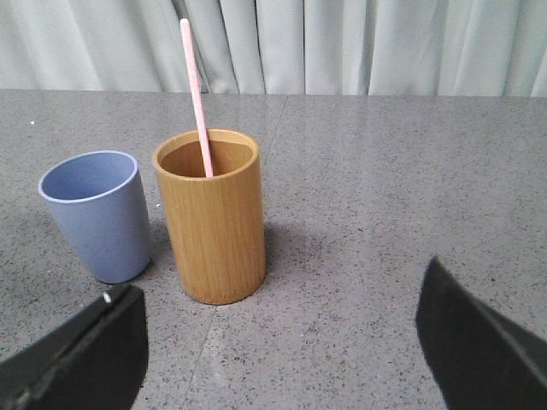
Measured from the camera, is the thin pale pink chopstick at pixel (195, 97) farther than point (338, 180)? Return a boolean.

False

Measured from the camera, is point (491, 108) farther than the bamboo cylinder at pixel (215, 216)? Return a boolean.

True

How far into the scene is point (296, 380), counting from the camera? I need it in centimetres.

It's about 30.7 cm away.

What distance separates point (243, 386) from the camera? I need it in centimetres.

It's 30.6 cm away.

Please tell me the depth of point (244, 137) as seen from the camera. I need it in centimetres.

It's about 34.4 cm away.

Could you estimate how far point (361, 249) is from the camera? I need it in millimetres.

415 mm or so.

